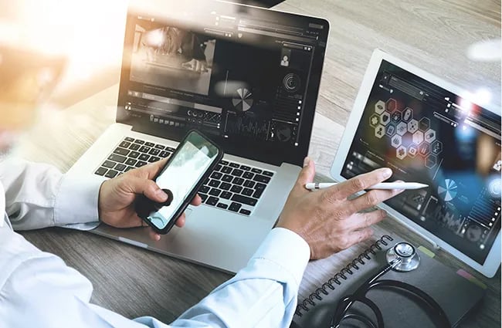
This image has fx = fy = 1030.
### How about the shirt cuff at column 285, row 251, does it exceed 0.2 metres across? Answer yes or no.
no

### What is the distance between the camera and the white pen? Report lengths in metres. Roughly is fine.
1.4

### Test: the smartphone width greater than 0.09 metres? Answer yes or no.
no

